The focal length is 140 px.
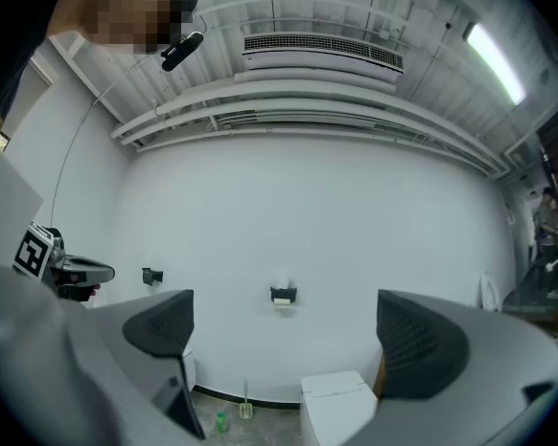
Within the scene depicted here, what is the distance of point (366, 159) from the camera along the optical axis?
1164 millimetres

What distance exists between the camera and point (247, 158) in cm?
125.6

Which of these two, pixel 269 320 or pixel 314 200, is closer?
pixel 269 320

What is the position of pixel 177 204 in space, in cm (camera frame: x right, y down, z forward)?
(-94.7, -17.5, 119.1)

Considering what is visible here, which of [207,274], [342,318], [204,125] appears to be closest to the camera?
[342,318]

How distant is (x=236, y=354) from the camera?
815mm

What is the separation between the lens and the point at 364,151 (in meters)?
1.190

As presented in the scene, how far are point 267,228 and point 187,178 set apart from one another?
97.1 centimetres

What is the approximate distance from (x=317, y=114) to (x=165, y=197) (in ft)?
5.504

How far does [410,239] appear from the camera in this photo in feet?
3.070

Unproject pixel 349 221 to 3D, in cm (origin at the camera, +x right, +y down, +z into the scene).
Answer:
(53.0, -1.1, 102.3)

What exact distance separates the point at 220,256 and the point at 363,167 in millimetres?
1427

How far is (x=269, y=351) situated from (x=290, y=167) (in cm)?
143.6

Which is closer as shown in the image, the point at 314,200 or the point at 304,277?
the point at 304,277

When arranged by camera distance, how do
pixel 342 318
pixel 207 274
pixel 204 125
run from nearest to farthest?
pixel 342 318 → pixel 207 274 → pixel 204 125

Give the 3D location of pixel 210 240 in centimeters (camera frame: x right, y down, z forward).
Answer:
(-53.7, 13.9, 106.8)

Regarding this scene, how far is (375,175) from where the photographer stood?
1.112 metres

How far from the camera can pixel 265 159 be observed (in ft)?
4.056

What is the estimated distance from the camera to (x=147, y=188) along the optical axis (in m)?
1.300

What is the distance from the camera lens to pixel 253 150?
1278 millimetres

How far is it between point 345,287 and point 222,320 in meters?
0.906

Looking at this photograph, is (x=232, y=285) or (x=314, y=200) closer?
(x=232, y=285)

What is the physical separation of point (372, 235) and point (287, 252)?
65.8 centimetres
